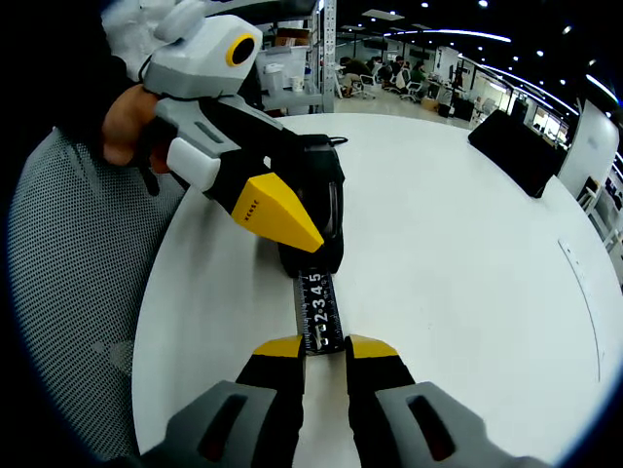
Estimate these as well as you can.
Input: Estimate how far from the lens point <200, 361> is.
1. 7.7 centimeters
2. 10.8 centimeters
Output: 2. 10.8 centimeters
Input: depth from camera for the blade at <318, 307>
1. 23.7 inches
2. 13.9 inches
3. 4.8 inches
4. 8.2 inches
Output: 3. 4.8 inches
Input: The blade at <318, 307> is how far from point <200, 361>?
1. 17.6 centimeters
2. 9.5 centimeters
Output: 2. 9.5 centimeters
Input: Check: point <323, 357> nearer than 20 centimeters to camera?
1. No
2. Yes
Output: 2. Yes
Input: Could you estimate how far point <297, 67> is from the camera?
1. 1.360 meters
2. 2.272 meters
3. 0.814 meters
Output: 3. 0.814 meters
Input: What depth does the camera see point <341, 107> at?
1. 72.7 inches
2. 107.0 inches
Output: 2. 107.0 inches
